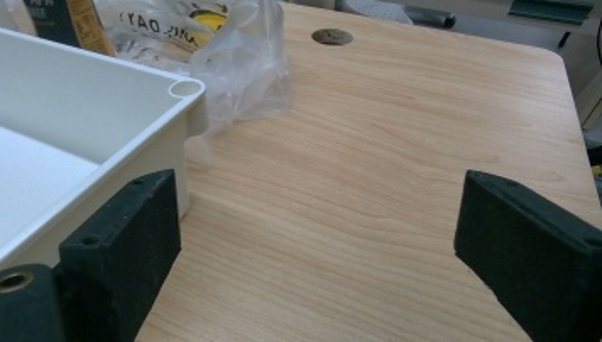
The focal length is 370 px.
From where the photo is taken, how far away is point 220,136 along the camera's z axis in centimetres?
29.0

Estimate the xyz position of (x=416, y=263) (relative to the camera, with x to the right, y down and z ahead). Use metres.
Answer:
(0.066, 0.052, 0.213)

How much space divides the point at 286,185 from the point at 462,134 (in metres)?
0.156

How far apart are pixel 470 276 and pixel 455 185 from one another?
0.073 meters

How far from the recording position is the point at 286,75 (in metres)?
0.319

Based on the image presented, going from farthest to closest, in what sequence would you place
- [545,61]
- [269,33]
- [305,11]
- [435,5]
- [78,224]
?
1. [435,5]
2. [305,11]
3. [545,61]
4. [269,33]
5. [78,224]

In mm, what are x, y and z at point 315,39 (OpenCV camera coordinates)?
(16, -154, 429)

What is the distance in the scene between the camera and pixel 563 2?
1.169m

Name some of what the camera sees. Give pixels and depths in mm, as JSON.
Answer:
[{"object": "bin", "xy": [97, 68], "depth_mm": 208}]

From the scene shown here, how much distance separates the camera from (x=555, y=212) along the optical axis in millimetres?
75

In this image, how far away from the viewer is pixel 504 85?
14.45 inches

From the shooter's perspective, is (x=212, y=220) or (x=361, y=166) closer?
(x=212, y=220)

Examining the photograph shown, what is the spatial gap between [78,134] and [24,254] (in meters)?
0.153

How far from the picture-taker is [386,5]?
187.5cm

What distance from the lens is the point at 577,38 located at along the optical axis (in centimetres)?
161.8

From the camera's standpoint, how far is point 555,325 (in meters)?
0.071

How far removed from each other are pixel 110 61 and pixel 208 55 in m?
0.077

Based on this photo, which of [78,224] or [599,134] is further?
[599,134]
